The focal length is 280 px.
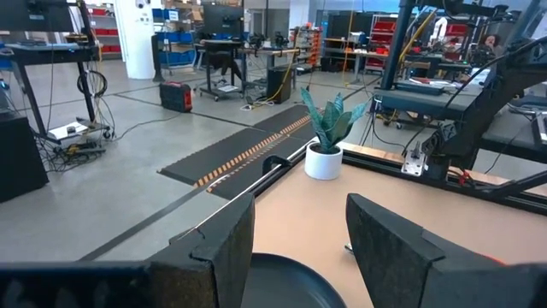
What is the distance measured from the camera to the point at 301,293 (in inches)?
16.10

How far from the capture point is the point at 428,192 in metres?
0.703

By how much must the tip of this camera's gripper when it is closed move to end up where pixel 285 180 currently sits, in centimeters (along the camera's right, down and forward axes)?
(1.4, 4.3, 62.7)

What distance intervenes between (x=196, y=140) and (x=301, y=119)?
1538 millimetres

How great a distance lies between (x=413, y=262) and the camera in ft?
0.205

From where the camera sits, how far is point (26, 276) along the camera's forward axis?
0.035 meters

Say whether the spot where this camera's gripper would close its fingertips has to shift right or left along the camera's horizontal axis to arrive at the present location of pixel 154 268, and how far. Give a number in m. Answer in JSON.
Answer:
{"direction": "left", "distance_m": 0.026}

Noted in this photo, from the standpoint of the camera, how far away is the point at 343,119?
26.11 inches

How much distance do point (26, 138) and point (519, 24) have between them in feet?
9.866

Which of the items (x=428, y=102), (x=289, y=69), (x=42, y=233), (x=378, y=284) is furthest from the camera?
(x=289, y=69)

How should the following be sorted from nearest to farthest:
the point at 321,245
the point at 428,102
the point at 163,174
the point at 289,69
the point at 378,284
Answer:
the point at 378,284
the point at 321,245
the point at 428,102
the point at 163,174
the point at 289,69

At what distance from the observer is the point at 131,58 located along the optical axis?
535.7 centimetres

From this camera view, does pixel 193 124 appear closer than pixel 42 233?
No

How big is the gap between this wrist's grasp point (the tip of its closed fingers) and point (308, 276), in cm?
35.1

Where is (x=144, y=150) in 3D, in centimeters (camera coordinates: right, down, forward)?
(-141.8, -7.0, 296.2)

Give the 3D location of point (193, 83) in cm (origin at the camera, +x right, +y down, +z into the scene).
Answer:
(-158.2, -140.6, 530.5)

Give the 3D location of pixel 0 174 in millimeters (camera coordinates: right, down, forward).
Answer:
(-2025, 128, 2016)

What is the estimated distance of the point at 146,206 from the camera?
2082 millimetres

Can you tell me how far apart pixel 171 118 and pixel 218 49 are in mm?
1604

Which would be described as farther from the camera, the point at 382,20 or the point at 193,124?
the point at 382,20

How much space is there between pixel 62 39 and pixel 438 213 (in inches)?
144.15

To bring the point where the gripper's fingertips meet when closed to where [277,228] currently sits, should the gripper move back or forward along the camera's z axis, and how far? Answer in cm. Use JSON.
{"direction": "forward", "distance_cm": 44.9}

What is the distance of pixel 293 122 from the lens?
3857mm

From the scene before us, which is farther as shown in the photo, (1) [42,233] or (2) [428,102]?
(1) [42,233]

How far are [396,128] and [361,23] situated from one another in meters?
3.044

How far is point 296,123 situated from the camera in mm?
3819

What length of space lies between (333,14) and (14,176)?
5436mm
